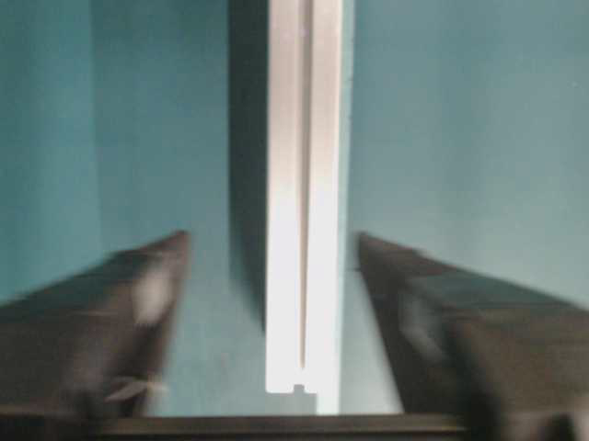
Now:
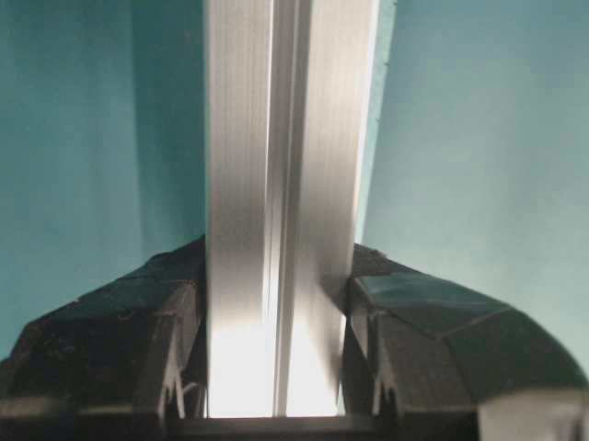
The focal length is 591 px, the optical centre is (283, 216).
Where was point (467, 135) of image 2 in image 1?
[421, 105]
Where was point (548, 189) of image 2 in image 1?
[482, 139]
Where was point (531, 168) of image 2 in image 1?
[468, 124]
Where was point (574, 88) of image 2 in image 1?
[487, 66]
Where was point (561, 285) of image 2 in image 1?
[505, 211]
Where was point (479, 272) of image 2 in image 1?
[443, 206]
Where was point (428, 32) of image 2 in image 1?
[385, 38]
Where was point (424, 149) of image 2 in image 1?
[392, 117]
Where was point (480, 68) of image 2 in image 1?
[423, 59]
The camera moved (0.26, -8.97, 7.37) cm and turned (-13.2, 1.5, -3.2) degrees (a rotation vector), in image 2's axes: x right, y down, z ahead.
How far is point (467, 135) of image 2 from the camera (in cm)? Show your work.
Match in image 1: (421, 105)
Lens distortion: small
Without the rotation = (421, 105) rotated by (13.2, -1.5, 3.2) degrees = (424, -36)
Shift in y = -36 - 135 = -171 px
Pixels from centre = -36 - 216 = -252 px
Depth = (focal length * move down - pixels from centre * move ahead) / shift = (591 * (-8.97) - (-252) * 7.37) / (-171) = (-5301.27 - (-1857.24)) / (-171) = -3444.03 / (-171) = 20.1 cm
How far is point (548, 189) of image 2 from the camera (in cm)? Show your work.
Match in image 1: (482, 139)
Lens distortion: small
Without the rotation = (482, 139) rotated by (13.2, -1.5, 3.2) degrees = (484, 7)
Shift in y = 7 - 189 = -182 px
Pixels from centre = 7 - 216 = -209 px
Depth = (focal length * move down - pixels from centre * move ahead) / shift = (591 * (-8.97) - (-209) * 7.37) / (-182) = (-5301.27 - (-1540.33)) / (-182) = -3760.94 / (-182) = 20.7 cm
